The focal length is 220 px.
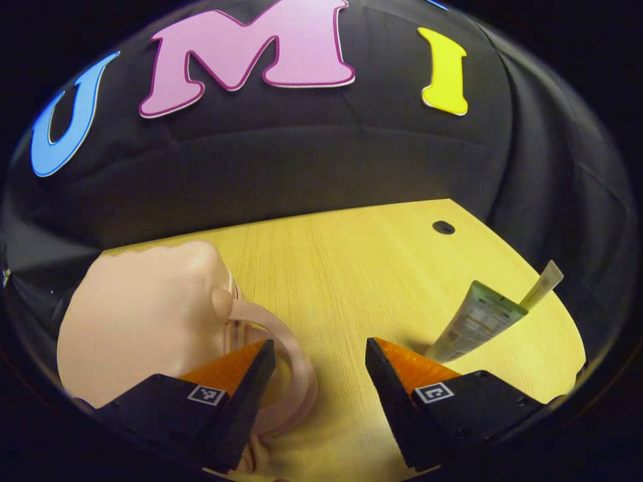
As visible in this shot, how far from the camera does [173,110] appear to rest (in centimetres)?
22.3

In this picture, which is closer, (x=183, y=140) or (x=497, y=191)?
(x=183, y=140)

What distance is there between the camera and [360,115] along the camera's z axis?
330 mm

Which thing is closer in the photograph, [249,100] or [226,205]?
[249,100]

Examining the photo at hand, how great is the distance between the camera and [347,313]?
11.60 inches

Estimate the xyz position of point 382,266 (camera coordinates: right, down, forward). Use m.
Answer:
(0.109, 0.052, 0.370)

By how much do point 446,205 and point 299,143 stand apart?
45.0cm

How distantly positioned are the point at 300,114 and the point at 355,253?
0.306 meters

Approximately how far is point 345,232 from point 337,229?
2.1 centimetres

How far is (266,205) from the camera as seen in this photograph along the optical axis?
44.9 cm

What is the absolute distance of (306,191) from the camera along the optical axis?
1.452 ft

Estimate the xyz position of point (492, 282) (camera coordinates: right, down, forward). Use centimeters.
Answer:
(32.6, 8.8, 30.4)

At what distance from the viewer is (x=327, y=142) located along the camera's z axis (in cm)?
36.2

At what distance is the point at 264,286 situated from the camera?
342 millimetres

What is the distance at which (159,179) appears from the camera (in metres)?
0.310

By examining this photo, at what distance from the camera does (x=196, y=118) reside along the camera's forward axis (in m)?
0.255

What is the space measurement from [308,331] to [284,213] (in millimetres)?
306

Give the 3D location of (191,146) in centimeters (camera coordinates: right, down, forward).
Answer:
(-22.6, -18.9, 29.1)

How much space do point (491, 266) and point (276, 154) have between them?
501 millimetres

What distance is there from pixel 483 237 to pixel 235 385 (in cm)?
58.4

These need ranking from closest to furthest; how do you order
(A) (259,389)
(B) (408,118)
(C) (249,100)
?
(A) (259,389) < (C) (249,100) < (B) (408,118)

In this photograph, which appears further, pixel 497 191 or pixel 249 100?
pixel 497 191

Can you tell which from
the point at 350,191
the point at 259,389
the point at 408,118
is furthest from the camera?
the point at 350,191
